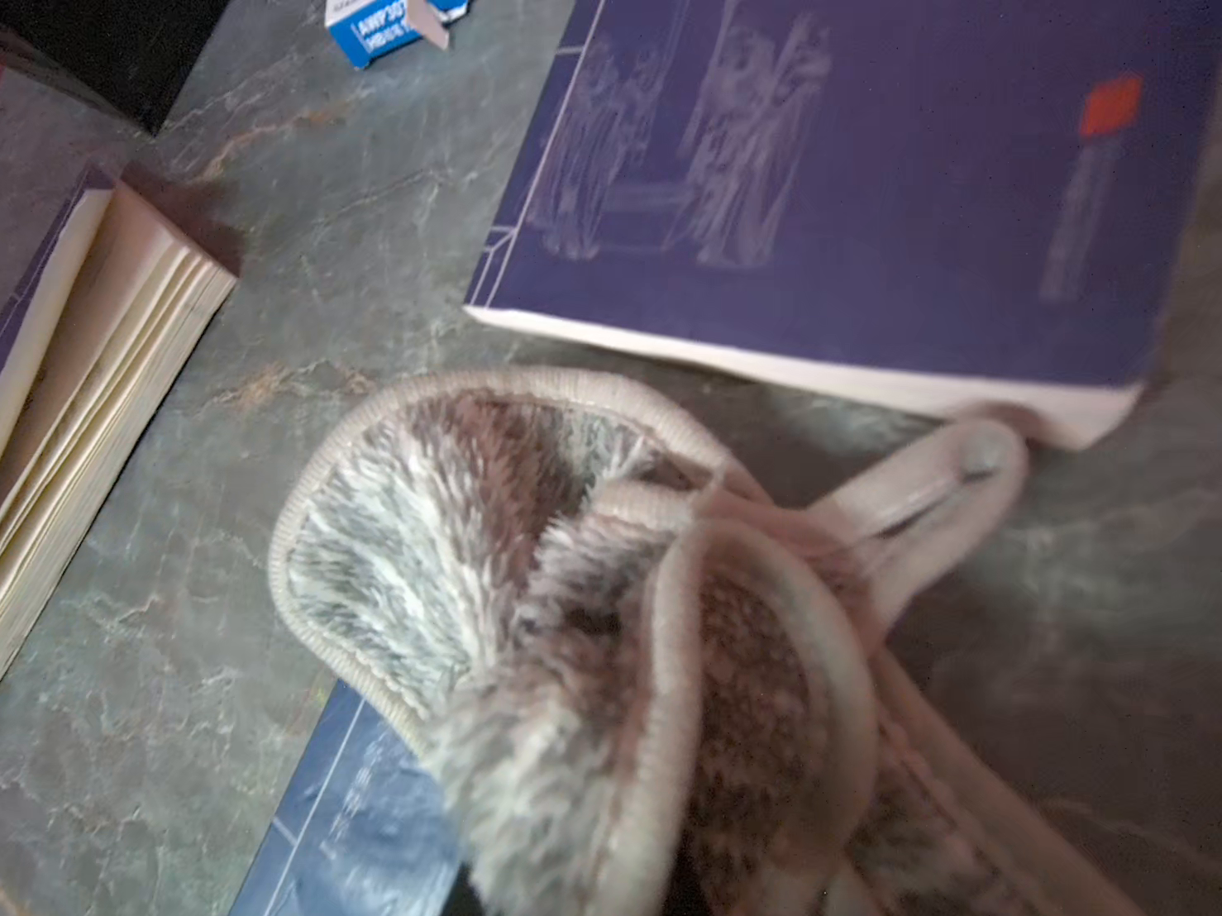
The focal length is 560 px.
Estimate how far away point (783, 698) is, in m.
0.076
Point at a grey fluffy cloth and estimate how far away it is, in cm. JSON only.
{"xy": [613, 635], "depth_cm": 7.9}
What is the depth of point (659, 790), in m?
0.061
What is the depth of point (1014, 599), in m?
0.093
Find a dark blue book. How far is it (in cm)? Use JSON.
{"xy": [866, 201], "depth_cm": 10.0}
